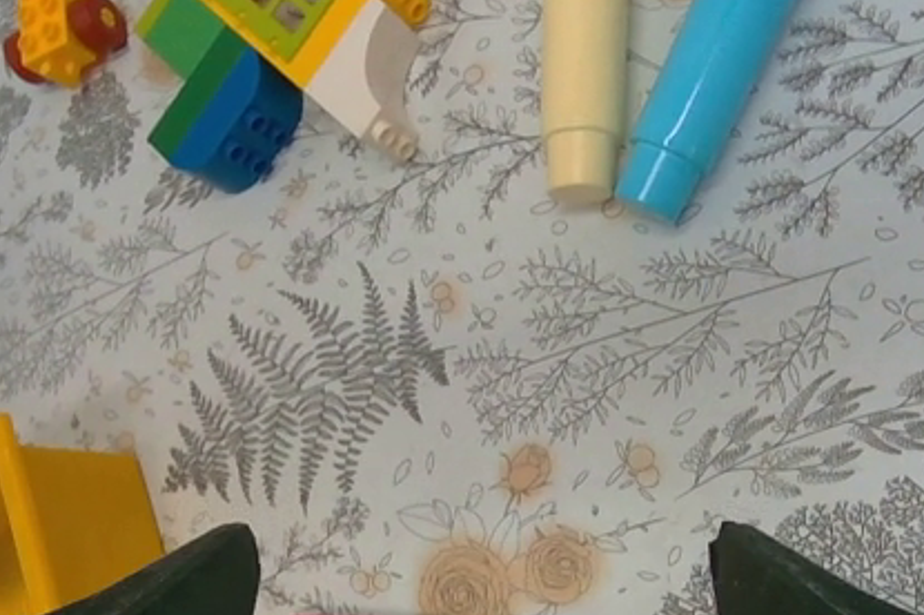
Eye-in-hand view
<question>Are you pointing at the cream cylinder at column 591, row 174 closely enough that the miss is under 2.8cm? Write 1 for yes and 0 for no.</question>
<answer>0</answer>
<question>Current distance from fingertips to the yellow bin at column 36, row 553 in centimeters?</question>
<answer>My estimate: 25.8cm.</answer>
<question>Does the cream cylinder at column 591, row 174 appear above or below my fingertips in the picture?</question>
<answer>The cream cylinder at column 591, row 174 appears above the fingertips in the picture.</answer>
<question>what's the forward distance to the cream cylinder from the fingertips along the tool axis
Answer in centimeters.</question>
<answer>Something like 19.4cm.</answer>
